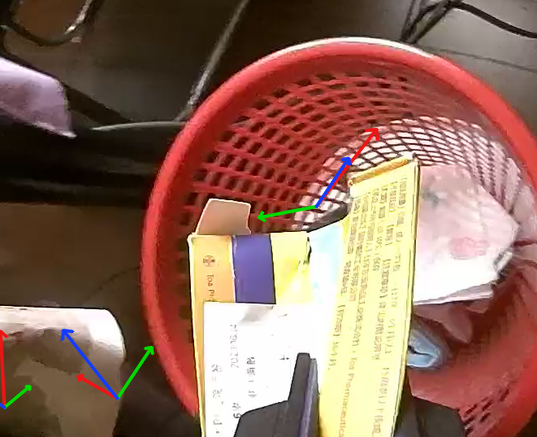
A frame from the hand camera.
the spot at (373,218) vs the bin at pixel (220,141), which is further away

bin at pixel (220,141)

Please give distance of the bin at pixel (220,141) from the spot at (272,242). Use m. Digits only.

0.124

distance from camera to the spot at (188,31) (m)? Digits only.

0.837

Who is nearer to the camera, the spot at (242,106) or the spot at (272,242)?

spot at (272,242)

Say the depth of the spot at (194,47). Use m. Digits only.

0.825

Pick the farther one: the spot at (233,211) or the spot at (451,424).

spot at (233,211)

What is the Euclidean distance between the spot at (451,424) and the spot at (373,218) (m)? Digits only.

0.056

